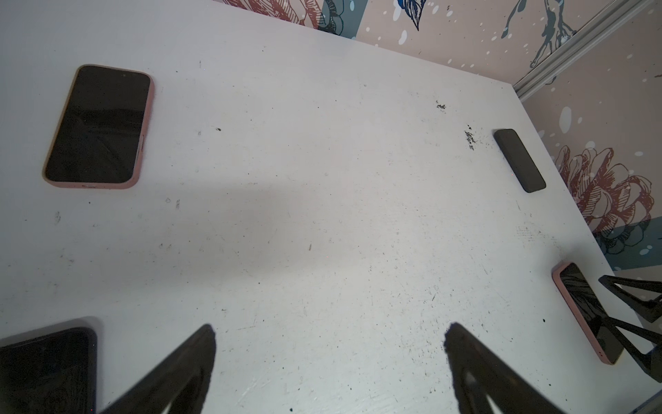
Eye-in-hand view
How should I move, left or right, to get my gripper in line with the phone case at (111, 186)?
left
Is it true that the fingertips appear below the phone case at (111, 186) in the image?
yes
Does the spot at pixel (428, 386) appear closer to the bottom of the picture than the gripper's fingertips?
yes
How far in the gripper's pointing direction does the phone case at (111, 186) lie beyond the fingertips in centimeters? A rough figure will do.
16
